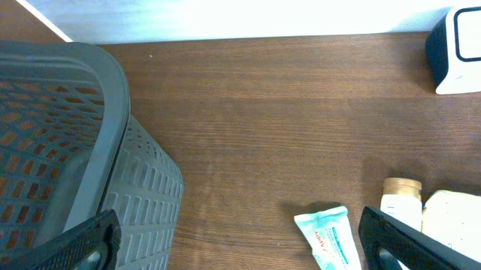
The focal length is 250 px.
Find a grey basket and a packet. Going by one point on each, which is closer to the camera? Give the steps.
Grey basket: at (80, 154), depth ~ 46.5 cm
Packet: at (325, 227), depth ~ 35.8 cm
Depths: 35.8 < 46.5
Answer: packet
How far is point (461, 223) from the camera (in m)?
0.33
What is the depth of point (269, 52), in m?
0.52
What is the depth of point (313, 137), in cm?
44.3
